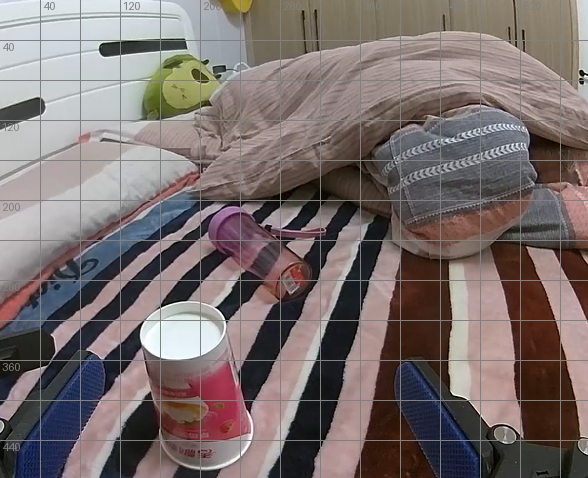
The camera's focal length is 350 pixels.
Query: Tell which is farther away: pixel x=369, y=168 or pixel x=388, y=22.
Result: pixel x=388, y=22
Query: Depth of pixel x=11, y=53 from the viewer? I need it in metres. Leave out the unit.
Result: 0.609
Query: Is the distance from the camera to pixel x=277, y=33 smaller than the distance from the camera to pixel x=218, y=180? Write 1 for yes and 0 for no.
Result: 0
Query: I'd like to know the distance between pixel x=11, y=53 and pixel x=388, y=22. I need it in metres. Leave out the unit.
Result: 1.898
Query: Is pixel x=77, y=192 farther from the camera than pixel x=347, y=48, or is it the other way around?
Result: pixel x=347, y=48
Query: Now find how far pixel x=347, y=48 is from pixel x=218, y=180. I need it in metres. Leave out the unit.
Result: 0.436
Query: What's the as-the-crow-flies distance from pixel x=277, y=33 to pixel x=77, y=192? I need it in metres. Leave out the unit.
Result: 1.903
